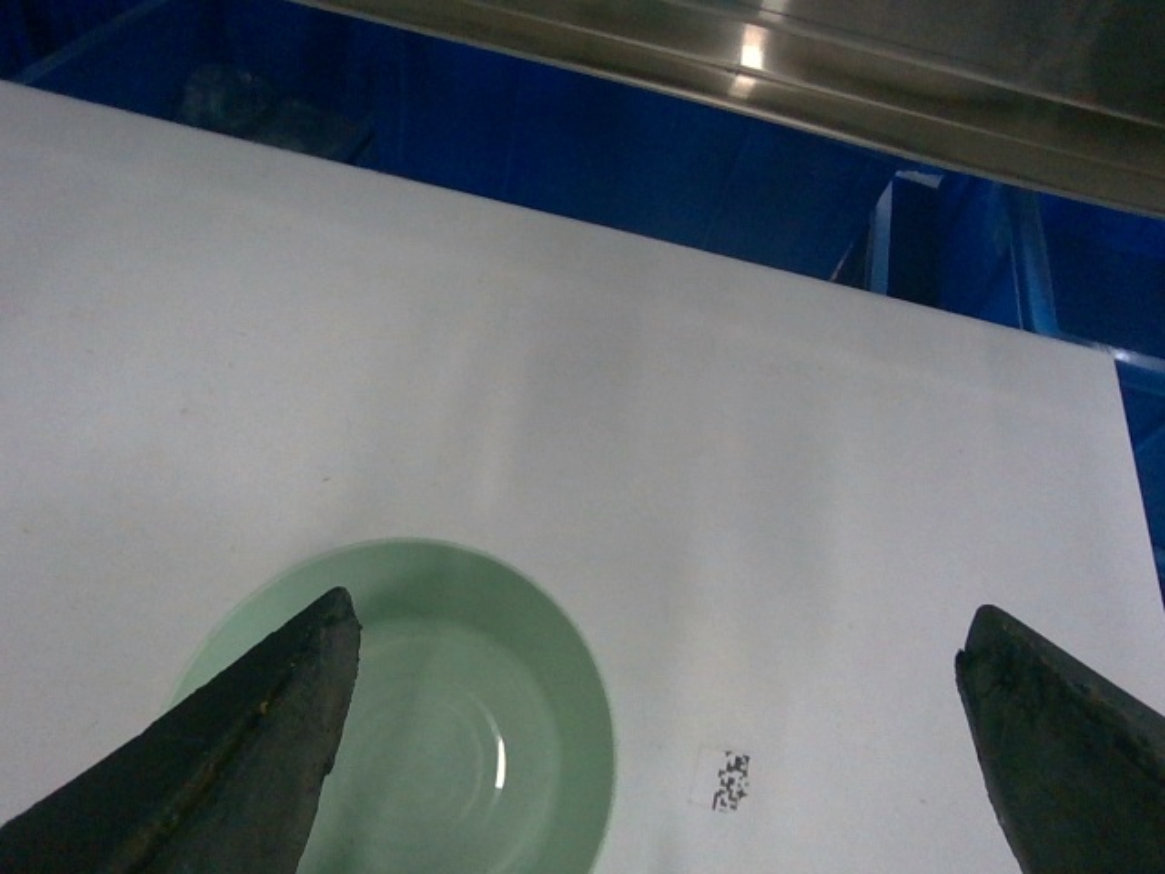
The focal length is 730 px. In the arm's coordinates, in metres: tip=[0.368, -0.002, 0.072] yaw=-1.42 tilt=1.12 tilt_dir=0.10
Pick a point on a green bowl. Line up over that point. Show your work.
Green bowl: pixel (437, 712)
Spot straight below the gripper: (574, 787)
Offset right in the image ~ -0.044 m
Offset up in the image ~ 0.024 m
Image right, in the arm's axes = (cos(yaw), sin(yaw)) = (cos(-1.42), sin(-1.42)) = (0.150, -0.989)
Image up, in the arm's axes = (-sin(yaw), cos(yaw)) = (0.989, 0.150)
Move = offset right * image right + offset up * image up = -0.044 * (0.150, -0.989) + 0.024 * (0.989, 0.150) = (0.017, 0.047) m
Target = tip + move = (0.368, -0.002) + (0.017, 0.047) = (0.385, 0.045) m
Distance to move = sqrt(0.017**2 + 0.047**2) = 0.050 m
Lined up already (within 0.02 m)? 0.050 >= 0.02, so no
